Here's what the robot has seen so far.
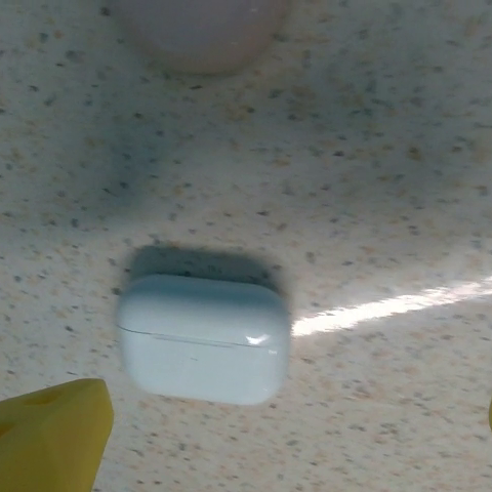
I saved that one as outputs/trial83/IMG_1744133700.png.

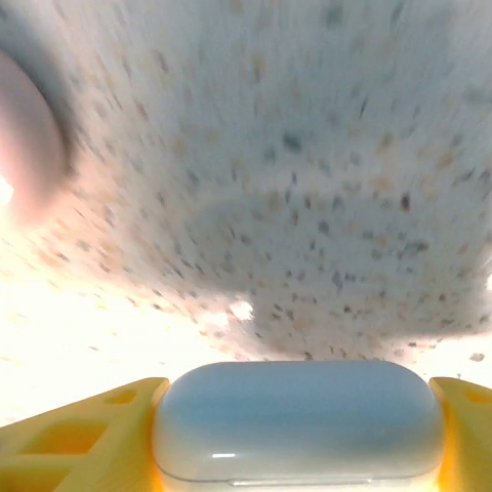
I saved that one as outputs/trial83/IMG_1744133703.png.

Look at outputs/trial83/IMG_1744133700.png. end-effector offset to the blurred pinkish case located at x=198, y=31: left: 3 cm, up: 8 cm, forward: 5 cm
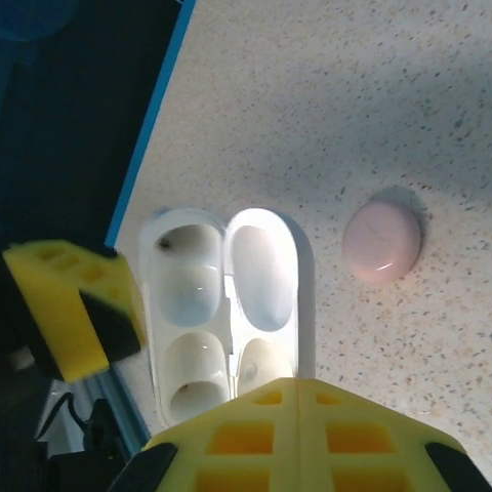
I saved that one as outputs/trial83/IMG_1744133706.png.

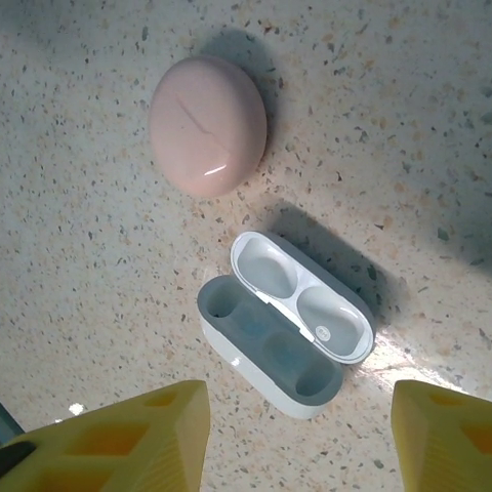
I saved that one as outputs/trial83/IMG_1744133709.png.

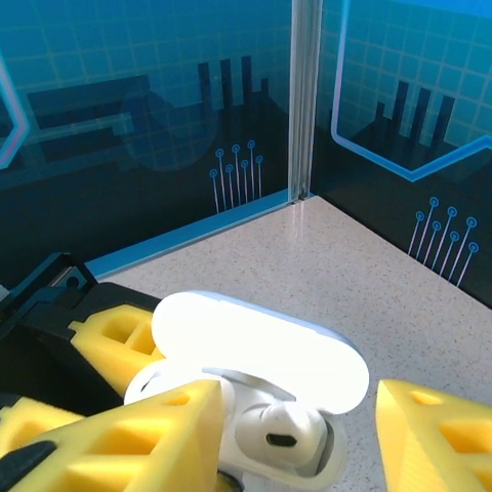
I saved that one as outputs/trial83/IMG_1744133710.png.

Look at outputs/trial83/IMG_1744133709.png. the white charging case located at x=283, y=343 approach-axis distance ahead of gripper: 4 cm
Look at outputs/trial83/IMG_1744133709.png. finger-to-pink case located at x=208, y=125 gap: 9 cm
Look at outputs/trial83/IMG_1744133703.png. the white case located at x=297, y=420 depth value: 7 cm
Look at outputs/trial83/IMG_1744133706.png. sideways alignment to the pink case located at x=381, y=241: right: 5 cm
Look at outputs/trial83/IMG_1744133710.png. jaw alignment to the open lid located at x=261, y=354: left: 1 cm, up: 0 cm
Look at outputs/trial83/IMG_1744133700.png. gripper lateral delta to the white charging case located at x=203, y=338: left: 3 cm
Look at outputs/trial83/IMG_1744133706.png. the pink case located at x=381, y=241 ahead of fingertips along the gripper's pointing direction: 13 cm
